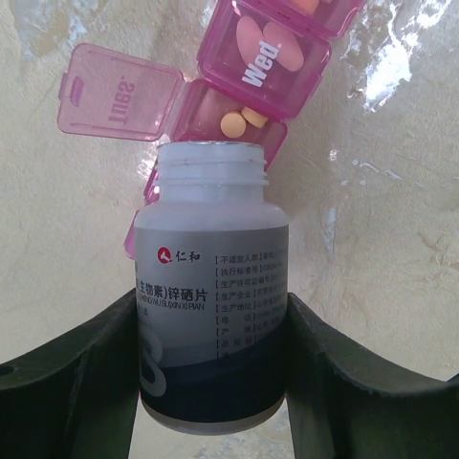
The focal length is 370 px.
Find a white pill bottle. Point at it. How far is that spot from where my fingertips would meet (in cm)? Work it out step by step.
Where the fingertips would meet: at (214, 294), depth ≈ 14.8 cm
White pill bottle: at (211, 241), depth ≈ 10.1 cm
Forward = object depth − fingertip depth = 10.1 − 14.8 = -4.7 cm
Right of the fingertips ≈ 0.2 cm
Down from the fingertips ≈ -2.2 cm
Distance = √(forward² + right² + down²) = √((-4.7)² + 0.2² + (-2.2)²) = 5.2 cm
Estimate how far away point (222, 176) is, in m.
0.106
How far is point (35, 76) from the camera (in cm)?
15.5
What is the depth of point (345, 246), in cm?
17.9
